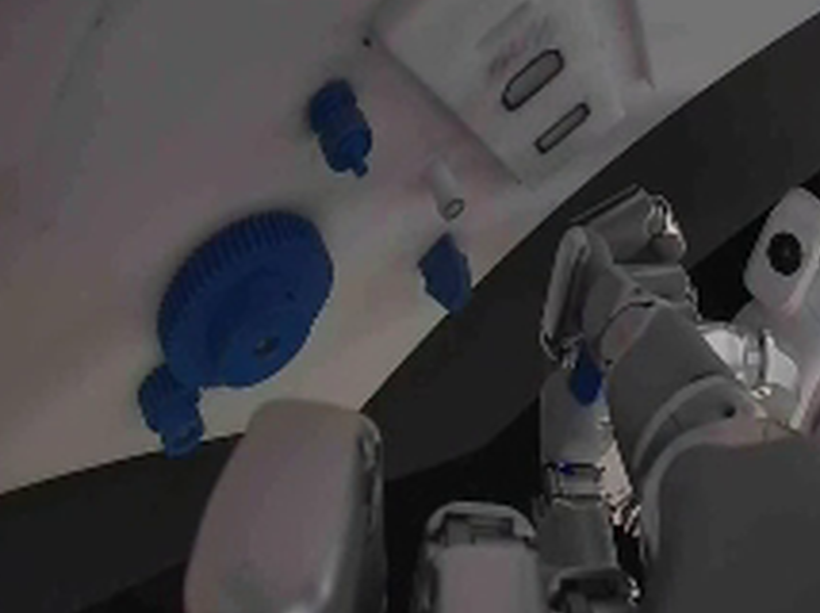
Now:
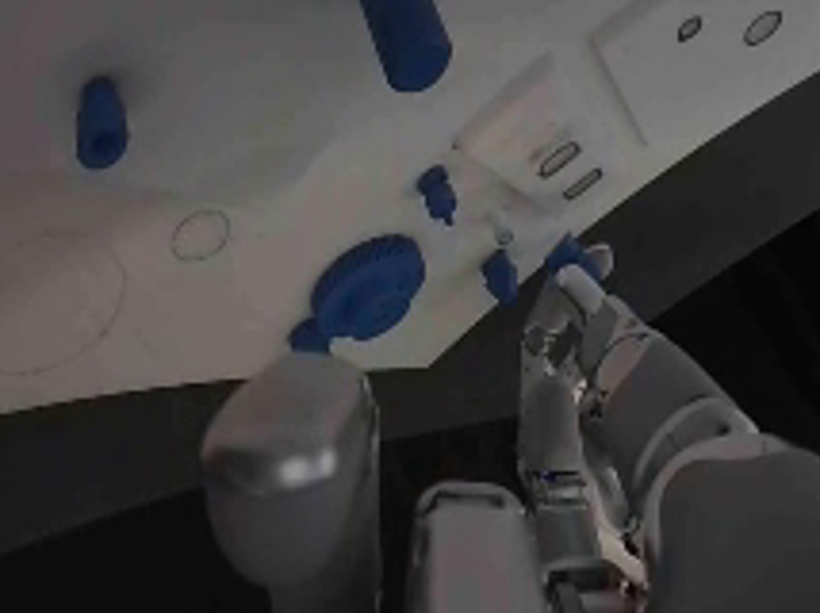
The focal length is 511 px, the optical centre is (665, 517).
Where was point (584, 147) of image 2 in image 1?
[569, 60]
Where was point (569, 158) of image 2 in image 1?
[546, 78]
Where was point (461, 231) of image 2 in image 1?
[384, 201]
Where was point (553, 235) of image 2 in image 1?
[518, 214]
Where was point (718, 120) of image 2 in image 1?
[731, 50]
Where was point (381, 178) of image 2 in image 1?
[244, 101]
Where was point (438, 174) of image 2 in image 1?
[340, 93]
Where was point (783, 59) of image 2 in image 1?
out of view
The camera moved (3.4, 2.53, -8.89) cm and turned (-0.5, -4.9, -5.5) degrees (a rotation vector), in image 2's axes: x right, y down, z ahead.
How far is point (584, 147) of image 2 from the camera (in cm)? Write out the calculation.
Match in image 1: (569, 60)
Lens distortion: too large to triangulate
Estimated depth ≈ 23.8 cm
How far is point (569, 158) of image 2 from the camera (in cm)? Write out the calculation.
Match in image 1: (546, 78)
Lens distortion: too large to triangulate
Estimated depth ≈ 24.0 cm
